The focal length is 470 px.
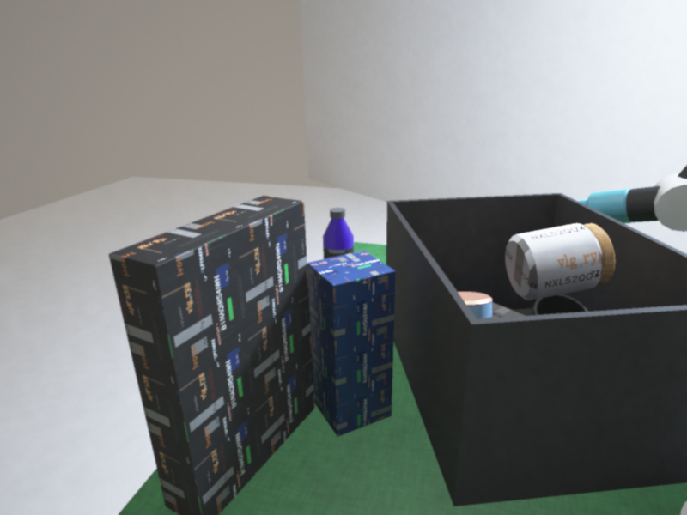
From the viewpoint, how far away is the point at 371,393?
590 millimetres

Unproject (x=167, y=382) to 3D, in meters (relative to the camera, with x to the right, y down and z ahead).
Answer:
(-0.153, 0.109, 0.412)

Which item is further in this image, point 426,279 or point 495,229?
point 495,229

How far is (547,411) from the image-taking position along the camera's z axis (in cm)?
45.7

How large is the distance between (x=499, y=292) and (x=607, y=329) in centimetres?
43.3

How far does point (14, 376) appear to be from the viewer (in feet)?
7.482

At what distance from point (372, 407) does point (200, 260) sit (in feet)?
1.030

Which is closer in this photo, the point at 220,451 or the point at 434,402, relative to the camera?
the point at 220,451

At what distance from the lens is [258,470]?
0.543 meters

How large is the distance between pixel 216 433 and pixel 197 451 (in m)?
0.026

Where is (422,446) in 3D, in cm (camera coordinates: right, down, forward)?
(9.6, 23.0, 57.2)

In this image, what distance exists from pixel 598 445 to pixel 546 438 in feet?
0.194

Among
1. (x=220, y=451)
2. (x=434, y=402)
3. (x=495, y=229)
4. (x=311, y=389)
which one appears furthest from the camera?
(x=495, y=229)

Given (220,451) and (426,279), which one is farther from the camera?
(426,279)

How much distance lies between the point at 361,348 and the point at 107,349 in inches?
91.77

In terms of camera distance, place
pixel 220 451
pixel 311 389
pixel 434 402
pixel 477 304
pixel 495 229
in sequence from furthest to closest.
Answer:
pixel 495 229 > pixel 477 304 > pixel 311 389 > pixel 434 402 > pixel 220 451

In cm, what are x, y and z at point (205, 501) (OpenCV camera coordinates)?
(-13.6, 24.2, 46.7)

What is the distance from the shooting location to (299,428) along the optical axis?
60.4 cm

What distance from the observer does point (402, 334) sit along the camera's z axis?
71.3 cm

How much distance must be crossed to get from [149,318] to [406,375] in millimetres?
417

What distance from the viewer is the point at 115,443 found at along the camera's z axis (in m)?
1.863

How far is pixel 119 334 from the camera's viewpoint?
8.599 ft

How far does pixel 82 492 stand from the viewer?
1.652 metres
